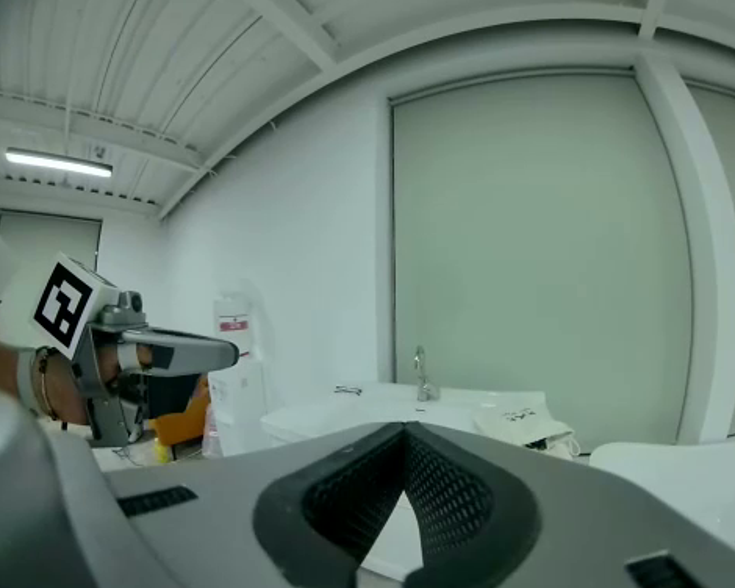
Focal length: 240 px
**Question:** camera to the surface at (288, 127) distance pls
Report lengths in mm. Roughly is fine. Tell me briefly.
**Answer:** I'd say 1789 millimeters.

**Question:** What's the depth to the surface at (463, 376) (mm)? Roughly is fine. Tell me briefly.
**Answer:** Maybe 1100 millimeters.

**Question:** Depth check: which is nearer the camera, the surface at (571, 357) or the surface at (282, 290)? Tell me briefly.
**Answer:** The surface at (571, 357) is nearer.

**Question:** How much distance separates the camera from the surface at (552, 194) (mm)? Roughly is fine. Tell me briefly.
**Answer:** I'd say 899 millimeters.

**Question:** the depth at the surface at (552, 276) (mm)? Roughly is fine. Tell me briefly.
**Answer:** Depth: 893 millimeters.

**Question:** What's the range from the camera to the surface at (211, 177) (mm)? Roughly is fine. Tell me briefly.
**Answer:** 2645 millimeters, roughly.

**Question:** Find the distance between the surface at (288, 127) and the surface at (463, 376). Report lengths in mm. Roughly is fine. Tell me briefly.
**Answer:** Around 2290 millimeters, point to point.

